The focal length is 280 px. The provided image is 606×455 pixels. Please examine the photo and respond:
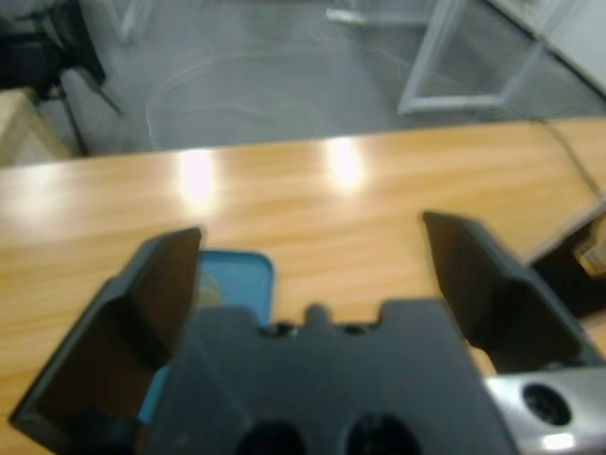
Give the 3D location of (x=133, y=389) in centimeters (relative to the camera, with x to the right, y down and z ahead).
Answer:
(-4.7, 3.8, 7.4)

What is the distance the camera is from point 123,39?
2123 millimetres

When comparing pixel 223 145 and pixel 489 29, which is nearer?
pixel 223 145

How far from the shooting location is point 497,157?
506mm

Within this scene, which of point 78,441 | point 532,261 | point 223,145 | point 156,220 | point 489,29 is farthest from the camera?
point 489,29

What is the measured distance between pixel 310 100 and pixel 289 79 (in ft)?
0.881

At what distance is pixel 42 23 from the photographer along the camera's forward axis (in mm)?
1089

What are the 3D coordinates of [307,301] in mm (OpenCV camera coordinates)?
(-3, 70, 352)

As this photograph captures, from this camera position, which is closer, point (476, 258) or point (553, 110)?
point (476, 258)

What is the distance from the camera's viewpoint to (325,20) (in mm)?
2434

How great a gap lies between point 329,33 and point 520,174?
8.035ft

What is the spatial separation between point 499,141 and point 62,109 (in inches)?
82.57

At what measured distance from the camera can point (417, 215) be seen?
43.3 cm

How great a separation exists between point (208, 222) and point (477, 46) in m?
2.928

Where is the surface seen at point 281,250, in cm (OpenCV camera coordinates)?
(-3.8, 0.7, 38.7)

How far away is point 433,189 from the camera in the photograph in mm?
463

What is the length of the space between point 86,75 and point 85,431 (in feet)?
5.989

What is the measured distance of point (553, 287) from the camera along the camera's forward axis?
1.021ft

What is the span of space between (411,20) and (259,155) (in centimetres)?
291.7

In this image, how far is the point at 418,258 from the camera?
0.394 meters

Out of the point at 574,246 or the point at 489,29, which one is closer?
the point at 574,246

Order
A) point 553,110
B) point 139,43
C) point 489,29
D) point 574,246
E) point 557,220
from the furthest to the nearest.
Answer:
point 489,29 > point 139,43 > point 553,110 > point 557,220 > point 574,246

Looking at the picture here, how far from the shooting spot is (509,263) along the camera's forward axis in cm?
7.5
